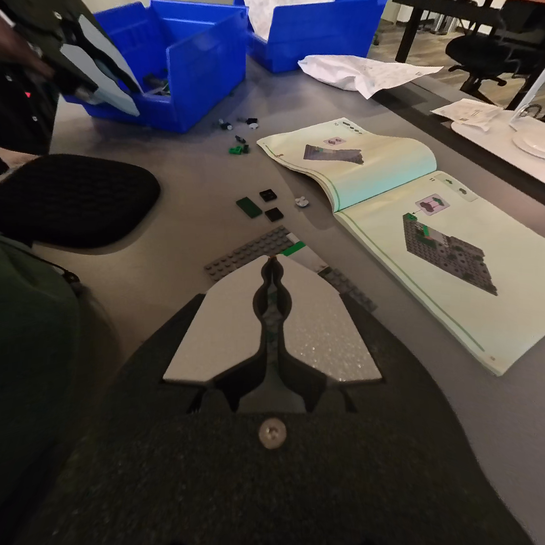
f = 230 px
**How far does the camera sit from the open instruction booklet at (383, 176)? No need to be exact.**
about 280 mm

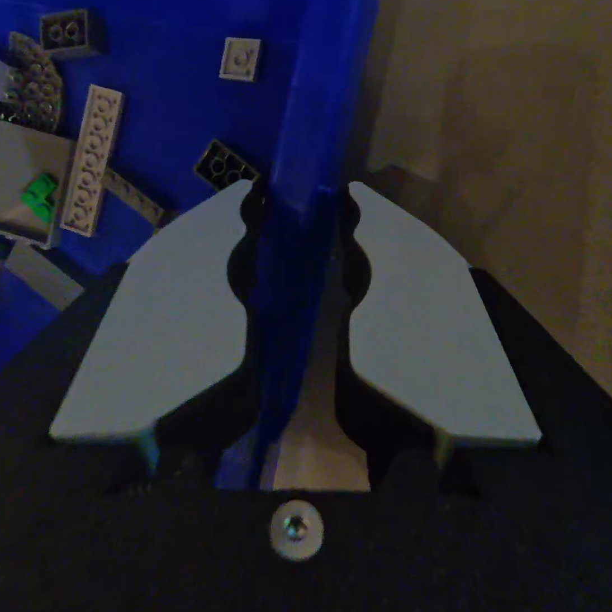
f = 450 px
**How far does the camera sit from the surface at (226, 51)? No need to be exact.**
about 157 mm

